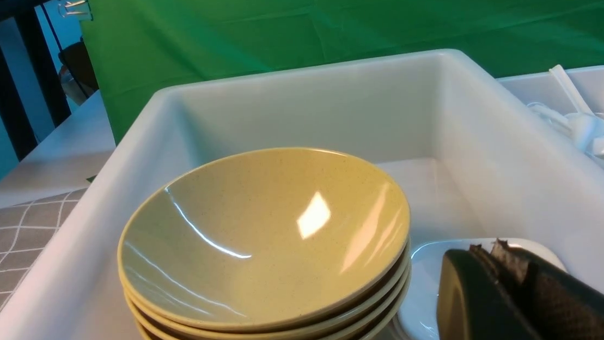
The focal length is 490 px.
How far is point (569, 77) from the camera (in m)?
0.660
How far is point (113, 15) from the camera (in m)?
0.648
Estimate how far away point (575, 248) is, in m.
0.376
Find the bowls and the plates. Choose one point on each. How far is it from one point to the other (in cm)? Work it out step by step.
Bowls: pixel (262, 230), depth ≈ 42.4 cm
Plates: pixel (425, 279), depth ≈ 40.6 cm
Gap in the image plane ≈ 14.1 cm
Depth gap = 42.4 - 40.6 = 1.8 cm
Total distance = √(gap in the image plane² + depth gap²) = √(14.1² + 1.8²) = 14.2 cm
